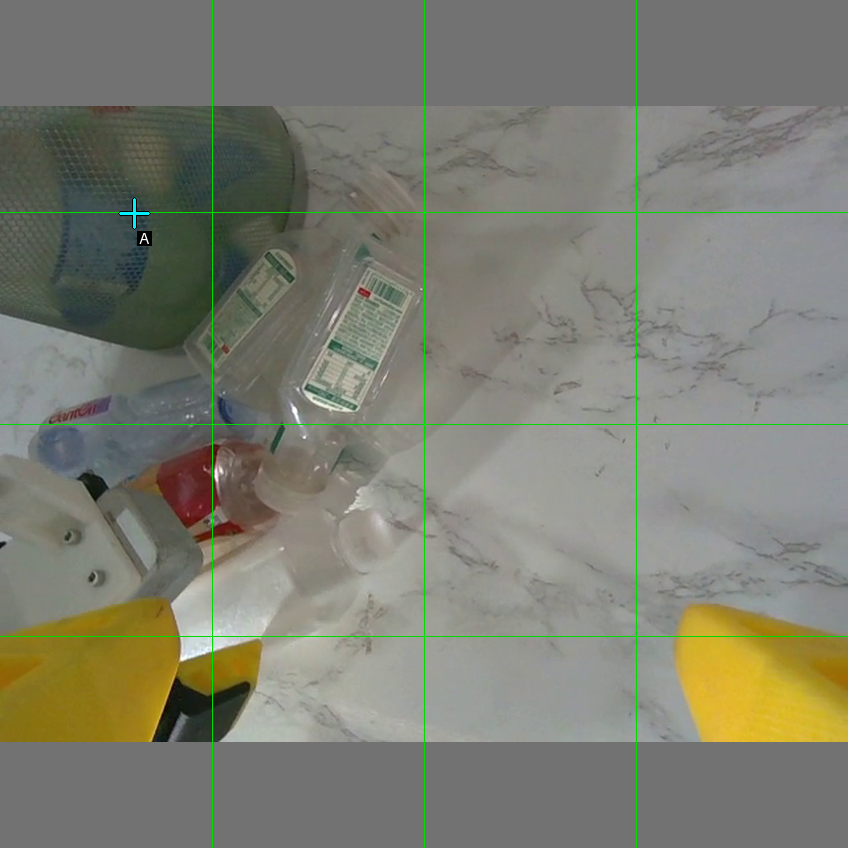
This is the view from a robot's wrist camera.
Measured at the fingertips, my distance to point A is 271 millimetres.
